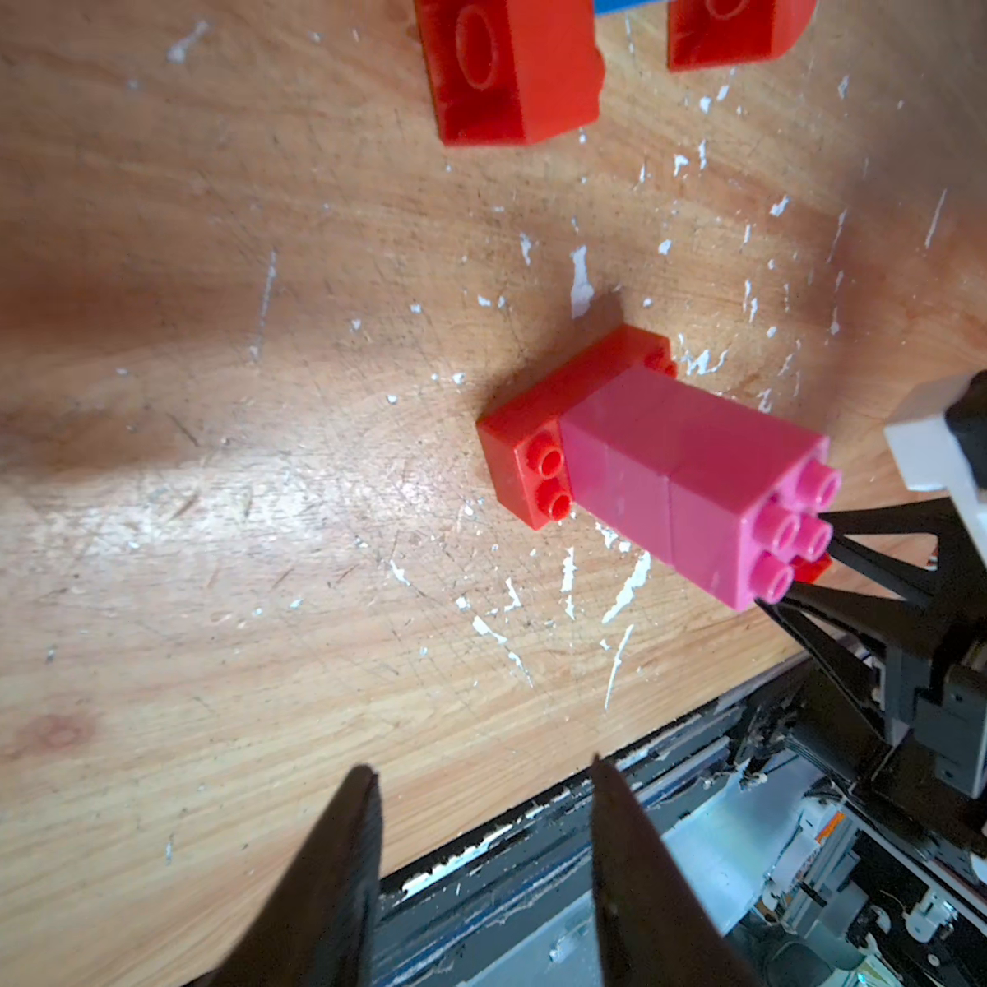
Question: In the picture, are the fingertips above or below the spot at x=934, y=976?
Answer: above

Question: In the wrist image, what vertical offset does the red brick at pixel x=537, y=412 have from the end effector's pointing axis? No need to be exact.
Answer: 0.03 m up

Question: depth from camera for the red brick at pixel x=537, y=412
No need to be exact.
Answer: ~0.16 m

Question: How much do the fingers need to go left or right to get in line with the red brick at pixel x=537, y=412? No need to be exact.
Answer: 0.02 m right

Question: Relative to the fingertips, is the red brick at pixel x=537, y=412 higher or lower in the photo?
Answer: higher

